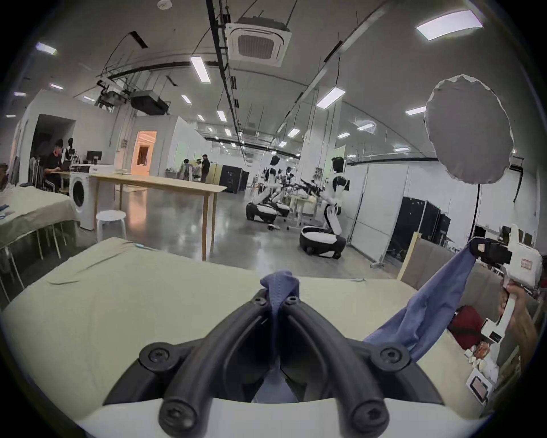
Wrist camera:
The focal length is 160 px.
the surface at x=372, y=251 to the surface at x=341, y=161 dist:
1.66 metres
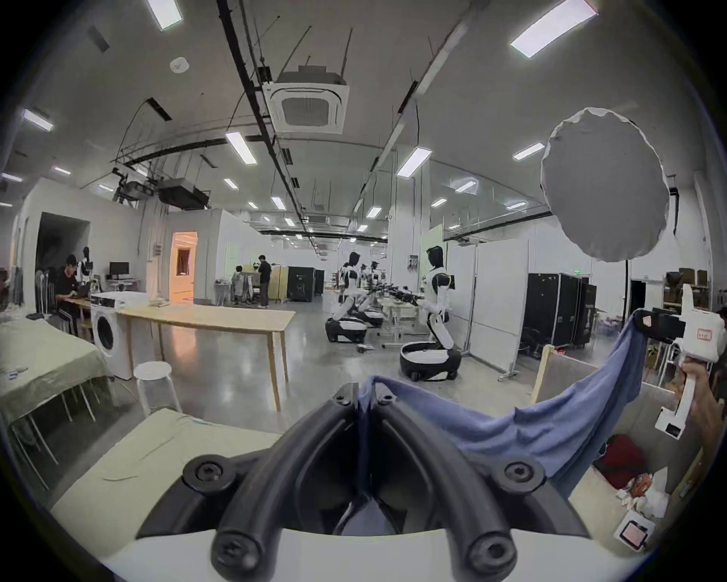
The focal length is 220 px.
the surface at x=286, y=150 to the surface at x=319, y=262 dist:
4.16 metres
